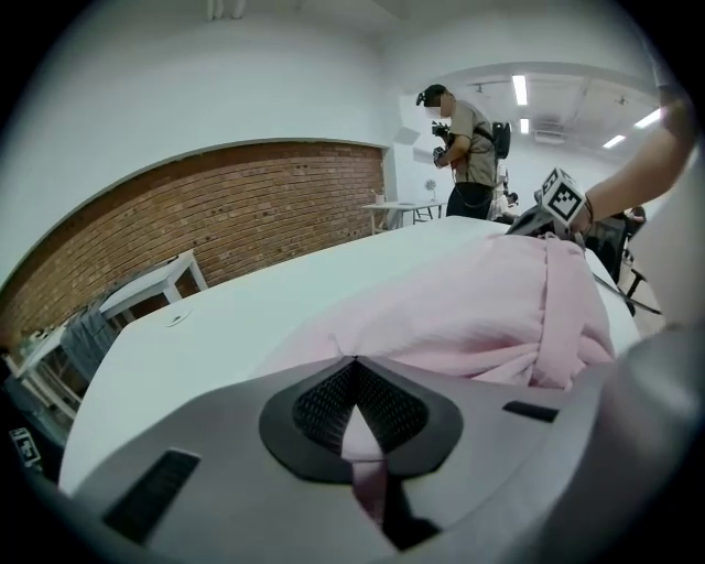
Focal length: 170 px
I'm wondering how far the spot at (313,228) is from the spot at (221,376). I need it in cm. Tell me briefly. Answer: A string stretched from the spot at (221,376) to the spot at (313,228) would measure 157.7 cm.
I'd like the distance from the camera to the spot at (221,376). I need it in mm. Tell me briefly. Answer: The spot at (221,376) sits 120 mm from the camera.
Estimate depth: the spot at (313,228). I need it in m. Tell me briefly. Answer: Looking through the camera, the spot at (313,228) is about 1.566 m away.
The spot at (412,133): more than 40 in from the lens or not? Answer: yes
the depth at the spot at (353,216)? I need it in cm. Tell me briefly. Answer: In this image, the depth of the spot at (353,216) is roughly 180.2 cm.
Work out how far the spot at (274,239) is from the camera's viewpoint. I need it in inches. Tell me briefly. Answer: Looking through the camera, the spot at (274,239) is about 54.0 in away.
